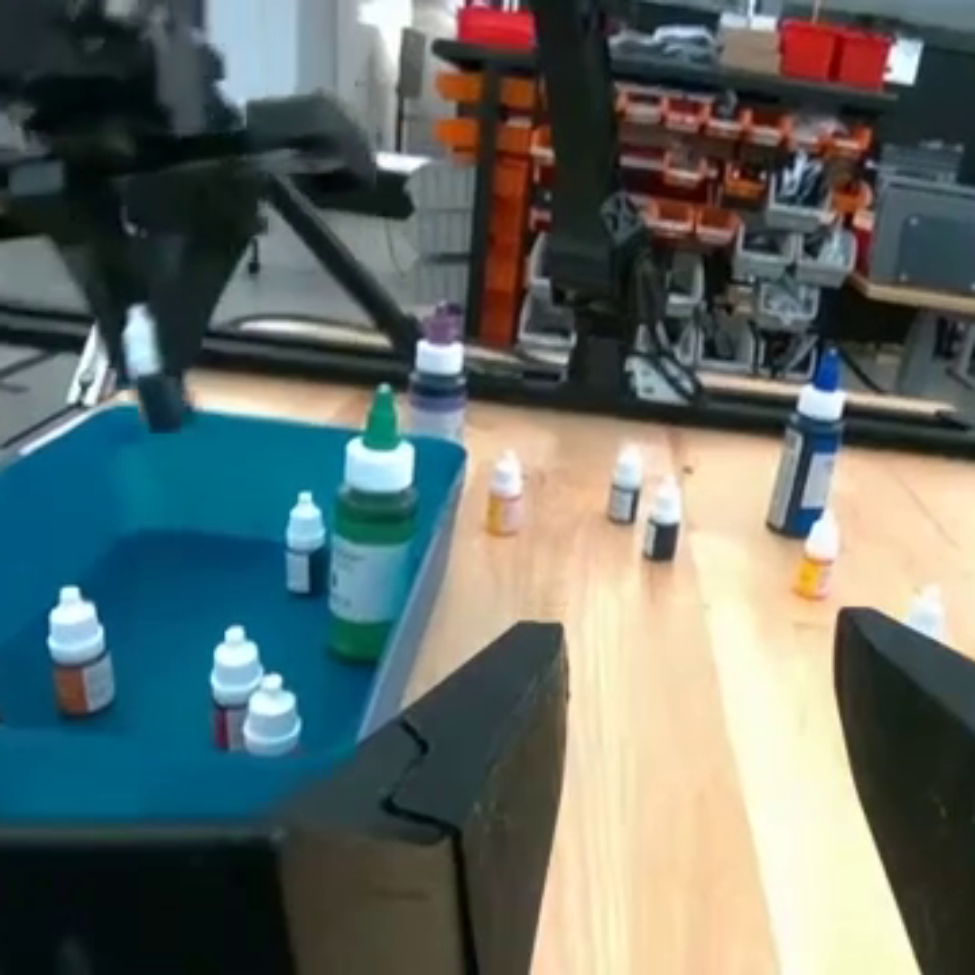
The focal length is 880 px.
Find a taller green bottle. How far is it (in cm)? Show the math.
Location: (377, 496)
Opposite edges: (363, 658), (386, 386)
Size in pixels = sqrt((386 - 363)^2 + (658 - 386)^2) = 273 px
Actual size ≈ 11.5 cm
Distance = focal length * actual size / size in pixels = 880 * 11.5 / 273 = 37.1 cm
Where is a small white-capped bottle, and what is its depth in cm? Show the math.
Location: (77, 632)
Opposite edges: (68, 586), (89, 714)
Size in pixels = sqrt((89 - 68)^2 + (714 - 586)^2) = 130 px
Actual size ≈ 4.9 cm
Distance = focal length * actual size / size in pixels = 880 * 4.9 / 130 = 33.2 cm
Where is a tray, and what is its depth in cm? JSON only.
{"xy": [136, 513], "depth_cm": 44.9}
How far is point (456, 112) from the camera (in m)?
2.605
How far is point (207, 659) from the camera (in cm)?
36.5
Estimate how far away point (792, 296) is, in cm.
228.7
